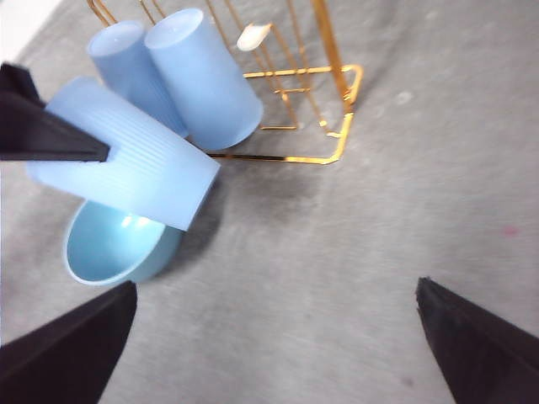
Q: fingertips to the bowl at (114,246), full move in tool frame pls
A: Left by 172 millimetres, down by 120 millimetres, forward by 257 millimetres
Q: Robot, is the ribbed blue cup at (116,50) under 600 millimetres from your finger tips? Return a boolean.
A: True
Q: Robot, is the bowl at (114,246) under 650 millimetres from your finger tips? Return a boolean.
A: True
